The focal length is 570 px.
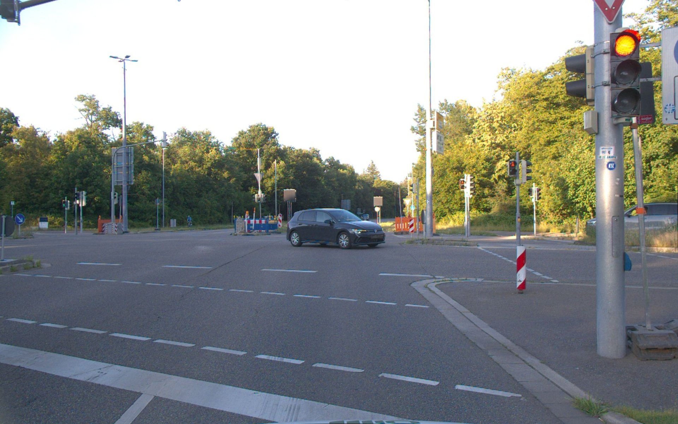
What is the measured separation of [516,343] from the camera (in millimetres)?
6582

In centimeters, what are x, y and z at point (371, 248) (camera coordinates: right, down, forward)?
(97, 138, 2043)

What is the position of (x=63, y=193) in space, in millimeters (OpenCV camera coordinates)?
(-31042, -1533, 62838)

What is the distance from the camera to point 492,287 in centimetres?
1087

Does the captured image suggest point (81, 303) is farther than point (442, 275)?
No

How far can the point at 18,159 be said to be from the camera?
218ft

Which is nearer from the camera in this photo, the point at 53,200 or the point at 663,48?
the point at 663,48

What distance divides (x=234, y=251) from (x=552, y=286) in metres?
12.6

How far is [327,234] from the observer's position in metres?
21.5

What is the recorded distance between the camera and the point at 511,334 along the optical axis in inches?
276

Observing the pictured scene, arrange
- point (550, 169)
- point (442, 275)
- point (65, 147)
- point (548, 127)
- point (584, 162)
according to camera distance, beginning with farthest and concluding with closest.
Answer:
point (65, 147) → point (548, 127) → point (550, 169) → point (584, 162) → point (442, 275)

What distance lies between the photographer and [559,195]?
4428 centimetres

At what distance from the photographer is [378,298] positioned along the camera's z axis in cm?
962

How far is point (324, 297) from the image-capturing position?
32.5 ft

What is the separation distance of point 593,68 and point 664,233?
48.6ft

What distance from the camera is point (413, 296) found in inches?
389

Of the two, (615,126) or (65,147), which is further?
(65,147)

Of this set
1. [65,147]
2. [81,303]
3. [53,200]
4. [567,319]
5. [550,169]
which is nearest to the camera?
[567,319]

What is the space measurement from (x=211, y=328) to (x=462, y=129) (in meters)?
72.2

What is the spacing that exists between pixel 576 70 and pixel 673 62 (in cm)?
110

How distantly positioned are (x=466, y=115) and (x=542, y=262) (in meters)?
63.8

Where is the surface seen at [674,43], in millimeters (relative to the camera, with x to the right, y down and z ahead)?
(3192, -1521, 5520)

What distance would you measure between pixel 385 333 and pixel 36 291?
7.33 meters
